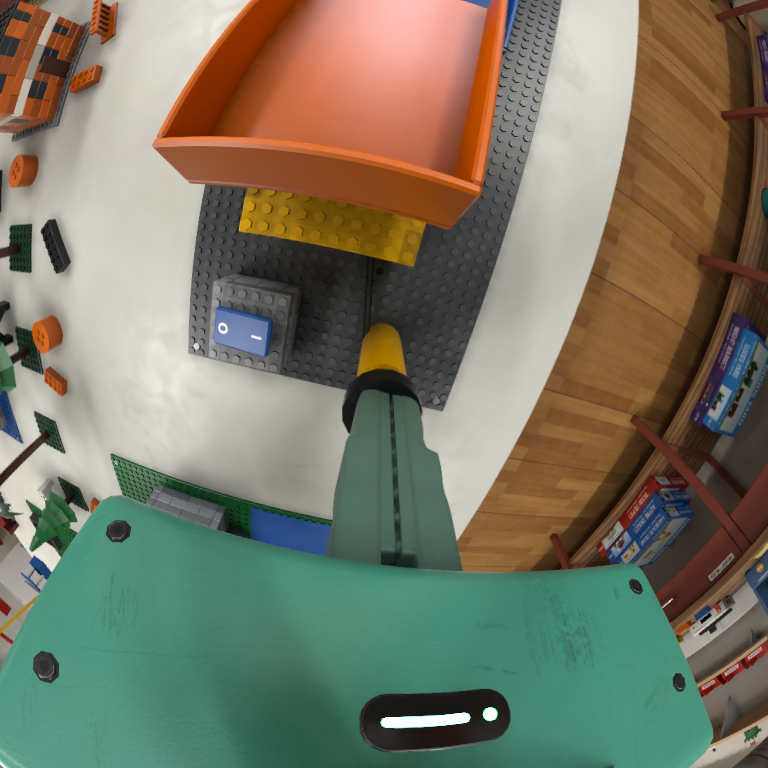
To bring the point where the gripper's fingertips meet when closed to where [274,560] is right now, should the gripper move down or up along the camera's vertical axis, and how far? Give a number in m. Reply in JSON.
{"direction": "down", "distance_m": 0.020}

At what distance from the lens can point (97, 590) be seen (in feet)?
0.083

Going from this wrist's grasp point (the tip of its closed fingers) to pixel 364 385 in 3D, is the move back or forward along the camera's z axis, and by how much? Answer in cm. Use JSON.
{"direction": "back", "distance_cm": 2.3}

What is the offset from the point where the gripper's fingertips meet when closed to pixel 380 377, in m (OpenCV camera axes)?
(-0.001, -0.007, -0.022)

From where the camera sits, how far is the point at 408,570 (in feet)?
0.150

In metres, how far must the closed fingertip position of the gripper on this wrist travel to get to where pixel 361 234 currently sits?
0.070

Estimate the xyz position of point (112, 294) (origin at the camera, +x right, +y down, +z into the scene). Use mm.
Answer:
(-213, -70, 191)

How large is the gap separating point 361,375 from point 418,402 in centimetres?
2.5

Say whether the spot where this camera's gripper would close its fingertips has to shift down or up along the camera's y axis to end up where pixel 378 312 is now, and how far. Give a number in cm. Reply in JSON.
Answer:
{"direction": "up", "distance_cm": 4.9}

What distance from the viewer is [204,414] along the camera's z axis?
0.239m

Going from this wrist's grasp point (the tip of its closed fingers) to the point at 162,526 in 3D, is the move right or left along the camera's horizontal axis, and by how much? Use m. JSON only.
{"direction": "left", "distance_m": 0.033}

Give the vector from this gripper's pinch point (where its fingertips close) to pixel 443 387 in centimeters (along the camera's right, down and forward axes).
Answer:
(4.1, -0.2, 8.0)

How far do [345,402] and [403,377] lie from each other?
2.5 centimetres

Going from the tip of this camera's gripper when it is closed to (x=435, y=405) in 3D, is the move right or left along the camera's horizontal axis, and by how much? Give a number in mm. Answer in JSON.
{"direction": "right", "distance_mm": 37}

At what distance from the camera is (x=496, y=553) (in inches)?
62.57

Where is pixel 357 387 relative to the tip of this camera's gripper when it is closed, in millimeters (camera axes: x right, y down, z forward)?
(-10, -3, -22)

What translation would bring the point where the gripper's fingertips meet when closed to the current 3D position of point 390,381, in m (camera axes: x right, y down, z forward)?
(0.003, -0.006, -0.023)

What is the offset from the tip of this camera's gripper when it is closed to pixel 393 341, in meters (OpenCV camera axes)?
(0.005, -0.028, 0.033)

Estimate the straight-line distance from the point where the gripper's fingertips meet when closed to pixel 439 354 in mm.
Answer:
82
